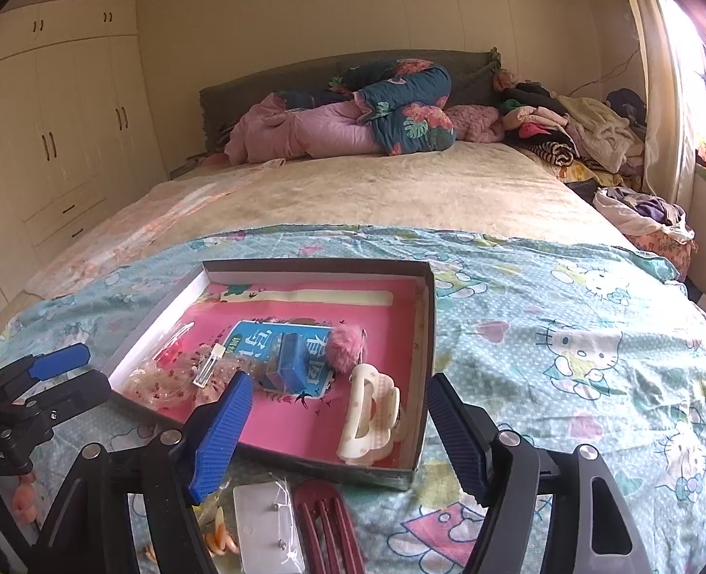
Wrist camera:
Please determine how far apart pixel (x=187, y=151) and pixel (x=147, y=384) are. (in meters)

~2.788 meters

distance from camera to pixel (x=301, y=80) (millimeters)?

~1664 millimeters

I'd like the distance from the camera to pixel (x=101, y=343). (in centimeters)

~30.4 centimeters

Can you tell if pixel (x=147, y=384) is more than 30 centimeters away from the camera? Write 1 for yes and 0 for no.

0

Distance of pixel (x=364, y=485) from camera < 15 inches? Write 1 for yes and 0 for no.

1

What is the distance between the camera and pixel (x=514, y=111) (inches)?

~47.0 inches

